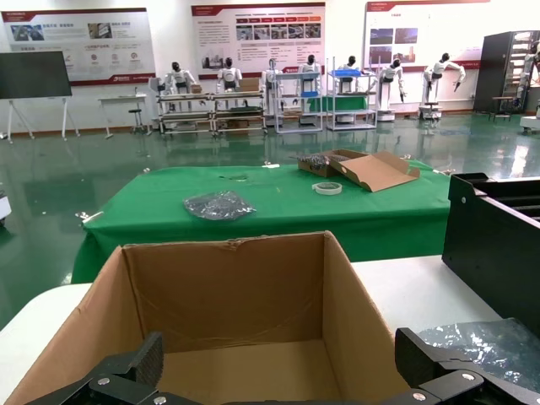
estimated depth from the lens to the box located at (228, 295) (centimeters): 39.9
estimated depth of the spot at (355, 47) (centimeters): 681.2
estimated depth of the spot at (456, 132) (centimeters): 573.7
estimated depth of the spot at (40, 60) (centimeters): 572.8
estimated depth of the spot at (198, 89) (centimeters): 626.6
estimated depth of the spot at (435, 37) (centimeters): 672.4
